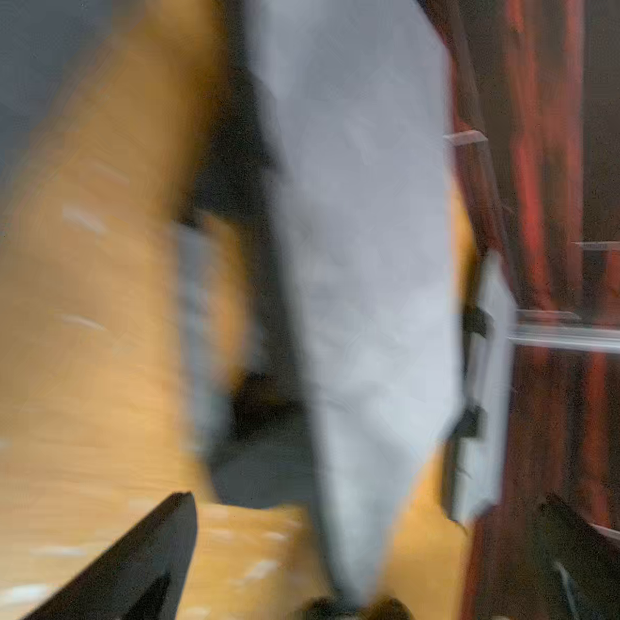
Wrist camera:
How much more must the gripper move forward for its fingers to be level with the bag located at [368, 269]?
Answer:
about 161 millimetres
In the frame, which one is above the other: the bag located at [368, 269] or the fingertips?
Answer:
the bag located at [368, 269]
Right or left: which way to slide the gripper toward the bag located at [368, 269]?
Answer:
right
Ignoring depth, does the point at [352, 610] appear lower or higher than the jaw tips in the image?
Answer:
lower
